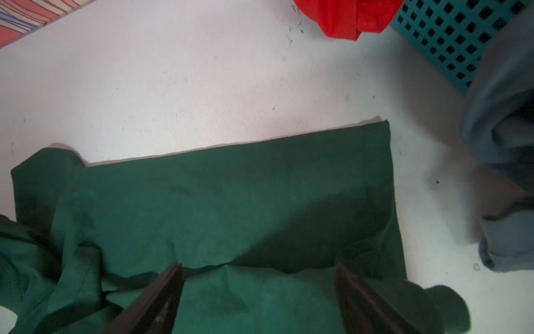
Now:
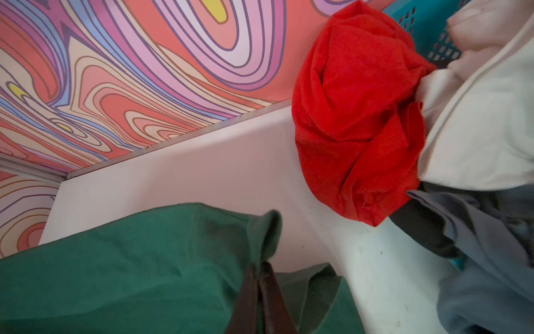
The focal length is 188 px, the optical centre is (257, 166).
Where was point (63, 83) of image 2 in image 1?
out of view
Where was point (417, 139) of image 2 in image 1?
out of view
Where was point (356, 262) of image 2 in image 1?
[341, 114]
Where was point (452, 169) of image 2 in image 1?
out of view
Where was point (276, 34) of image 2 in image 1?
out of view
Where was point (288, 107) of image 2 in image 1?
out of view
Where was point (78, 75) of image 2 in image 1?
out of view
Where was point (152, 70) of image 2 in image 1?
out of view
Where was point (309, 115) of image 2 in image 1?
out of view
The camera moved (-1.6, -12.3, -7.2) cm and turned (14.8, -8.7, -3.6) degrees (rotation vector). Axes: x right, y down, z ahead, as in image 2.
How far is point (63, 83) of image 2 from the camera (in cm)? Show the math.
Match in image 1: out of view, so can't triangulate
Estimated depth ≈ 38.4 cm
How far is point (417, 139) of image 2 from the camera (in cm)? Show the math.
Match in image 1: out of view, so can't triangulate
Estimated depth ≈ 19.1 cm
